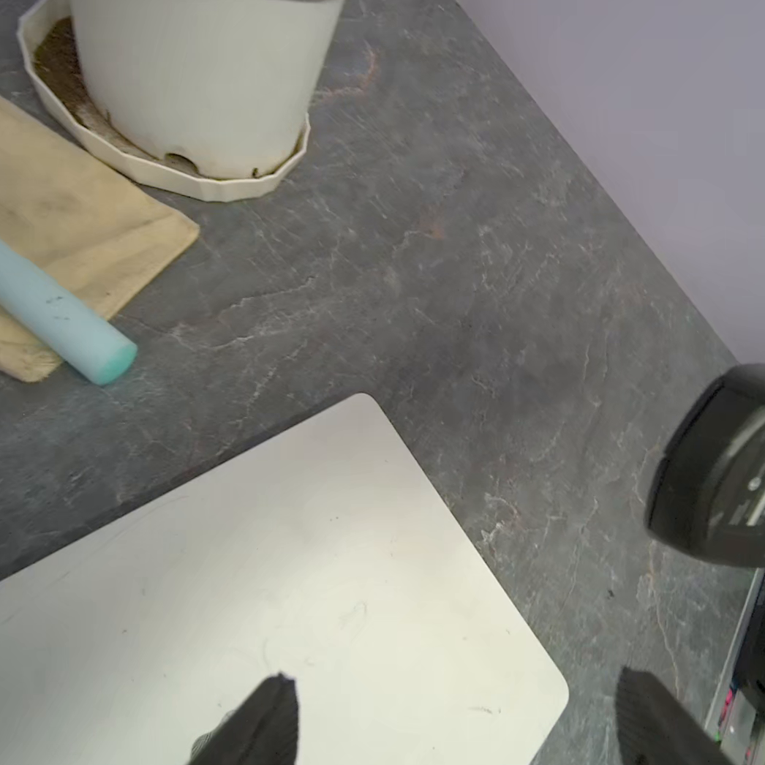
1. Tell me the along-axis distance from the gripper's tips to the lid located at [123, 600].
around 9.0cm
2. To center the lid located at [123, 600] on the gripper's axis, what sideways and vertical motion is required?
left: 13.6cm, down: 6.6cm
